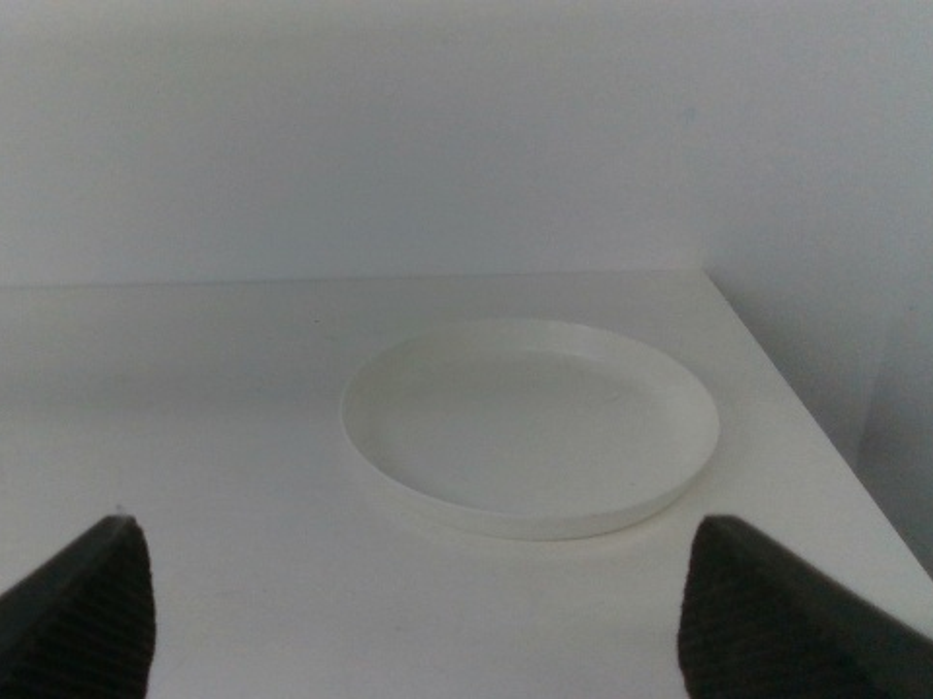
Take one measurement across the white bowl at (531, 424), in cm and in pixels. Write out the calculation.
True size ≈ 18.4 cm
Edge pixels: (345, 430), (720, 430)
Size in pixels = 720 − 345 = 375 px
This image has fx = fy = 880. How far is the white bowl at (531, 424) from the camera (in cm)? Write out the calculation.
Distance = focal length × true size / size in pixels = 880 × 18.4 / 375 = 43.2 cm
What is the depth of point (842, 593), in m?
0.094
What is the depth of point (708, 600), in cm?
11.0
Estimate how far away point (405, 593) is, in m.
0.361
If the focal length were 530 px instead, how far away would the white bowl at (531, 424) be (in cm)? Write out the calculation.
Distance = focal length × true size / size in pixels = 530 × 18.4 / 375 = 26.0 cm
